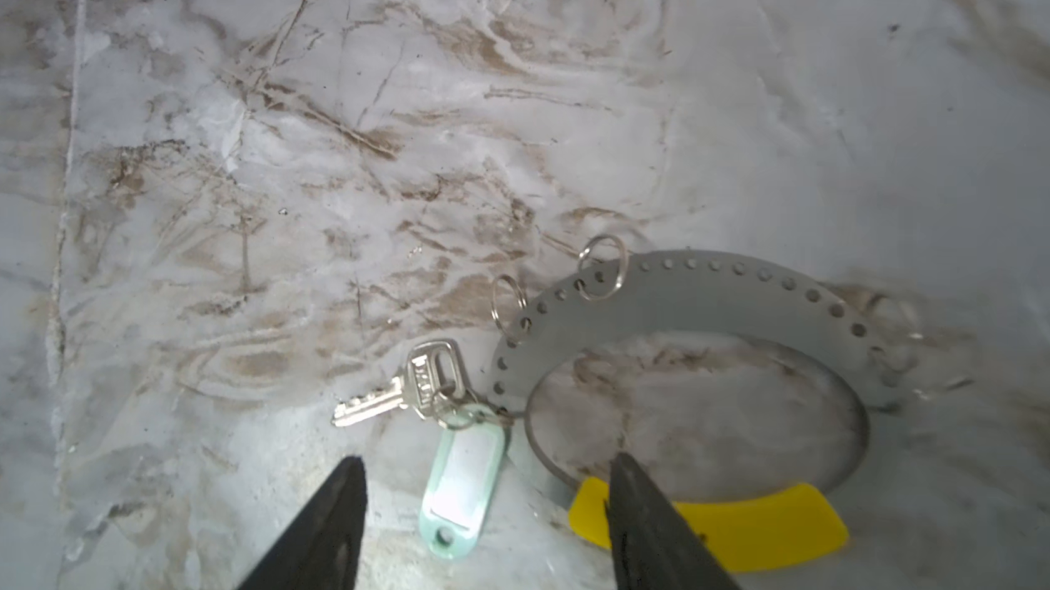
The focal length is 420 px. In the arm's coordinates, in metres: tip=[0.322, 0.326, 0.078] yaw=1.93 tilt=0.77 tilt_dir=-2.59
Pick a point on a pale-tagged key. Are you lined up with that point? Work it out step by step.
Pale-tagged key: at (415, 388)
Going straight down, the gripper lands at: (511, 435)
Offset right in the picture ~ -0.036 m
Offset up in the picture ~ 0.016 m
Picture right, in the arm's axes = (cos(yaw), sin(yaw)) = (cos(1.93), sin(1.93)) = (-0.352, 0.936)
Picture up, in the arm's axes = (-sin(yaw), cos(yaw)) = (-0.936, -0.352)
Move = offset right * picture right + offset up * picture up = -0.036 * (-0.352, 0.936) + 0.016 * (-0.936, -0.352) = (-0.002, -0.039) m
New position = tip + move = (0.322, 0.326) + (-0.002, -0.039) = (0.320, 0.287) m
Distance to move = sqrt((-0.002)**2 + (-0.039)**2) = 0.039 m
Lined up (within 0.02 m)? 0.039 >= 0.02, so no
